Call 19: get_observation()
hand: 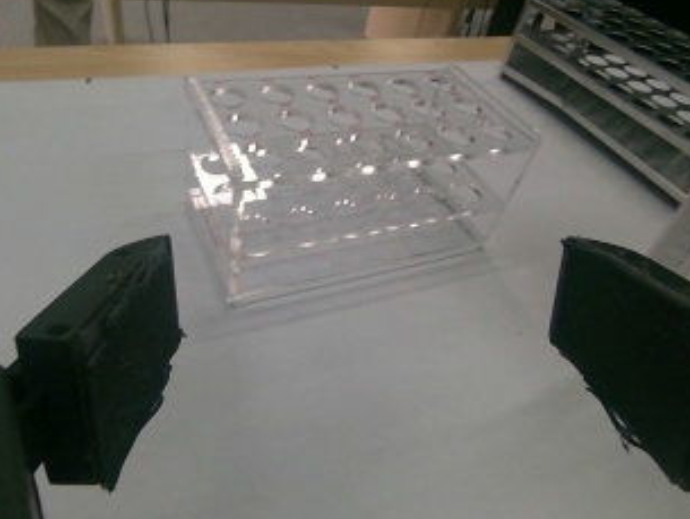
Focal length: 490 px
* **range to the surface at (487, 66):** 49.2 cm.
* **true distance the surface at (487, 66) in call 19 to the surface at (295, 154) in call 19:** 36.5 cm.
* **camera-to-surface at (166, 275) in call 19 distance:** 8.7 cm.
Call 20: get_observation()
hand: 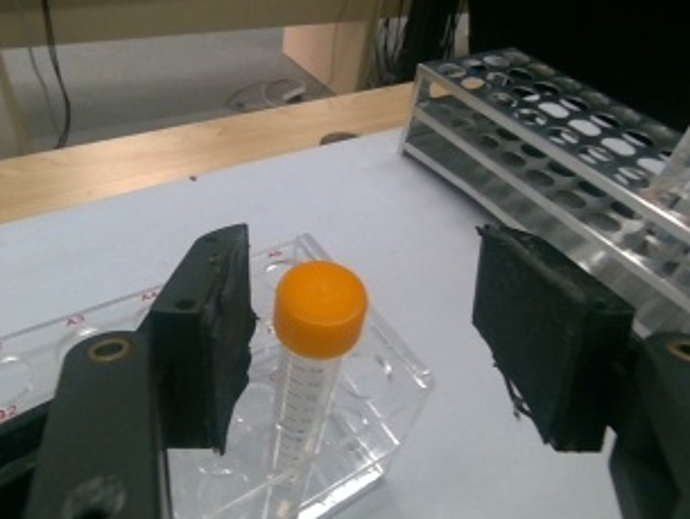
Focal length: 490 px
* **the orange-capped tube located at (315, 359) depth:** 11.1 cm.
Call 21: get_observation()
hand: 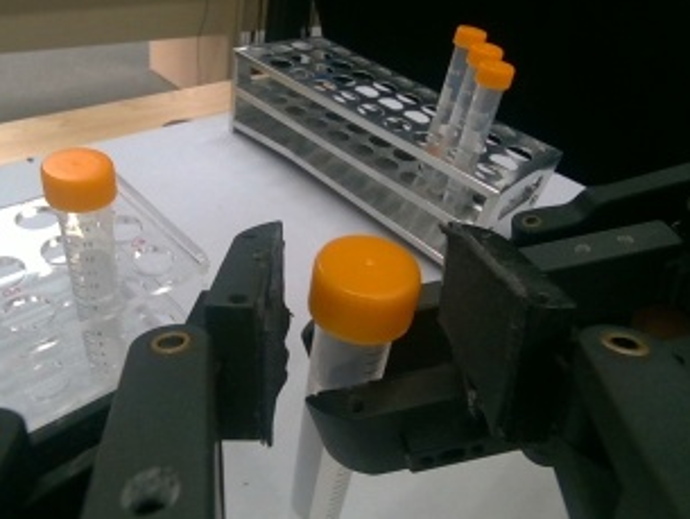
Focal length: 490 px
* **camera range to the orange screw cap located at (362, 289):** 9.0 cm.
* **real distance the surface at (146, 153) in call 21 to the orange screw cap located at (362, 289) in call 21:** 34.5 cm.
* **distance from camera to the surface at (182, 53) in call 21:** 194.8 cm.
